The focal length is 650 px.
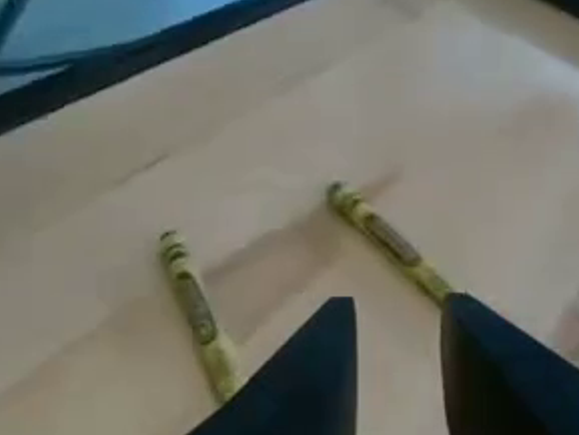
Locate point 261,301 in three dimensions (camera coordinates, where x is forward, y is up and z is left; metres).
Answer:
(0.226, -0.029, 0.009)

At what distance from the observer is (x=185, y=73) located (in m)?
0.315

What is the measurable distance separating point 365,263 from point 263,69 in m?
0.130

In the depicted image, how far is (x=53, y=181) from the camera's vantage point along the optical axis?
25.1cm

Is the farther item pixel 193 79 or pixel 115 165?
pixel 193 79

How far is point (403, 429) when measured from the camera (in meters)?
0.198

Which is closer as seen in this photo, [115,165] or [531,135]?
[115,165]

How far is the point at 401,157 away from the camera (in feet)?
0.963

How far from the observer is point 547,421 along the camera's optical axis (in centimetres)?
6.2

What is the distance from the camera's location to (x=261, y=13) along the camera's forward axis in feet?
1.201

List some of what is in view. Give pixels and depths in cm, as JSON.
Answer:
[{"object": "crayons", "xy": [197, 309], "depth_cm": 21.4}]

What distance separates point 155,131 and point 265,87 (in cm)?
6.4

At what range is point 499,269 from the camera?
0.830 feet

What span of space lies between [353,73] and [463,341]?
0.887ft

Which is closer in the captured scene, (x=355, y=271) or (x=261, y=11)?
(x=355, y=271)

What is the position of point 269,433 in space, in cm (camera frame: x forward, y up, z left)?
(6.3, -2.1, 0.2)

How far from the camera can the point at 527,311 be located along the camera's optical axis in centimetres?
24.0
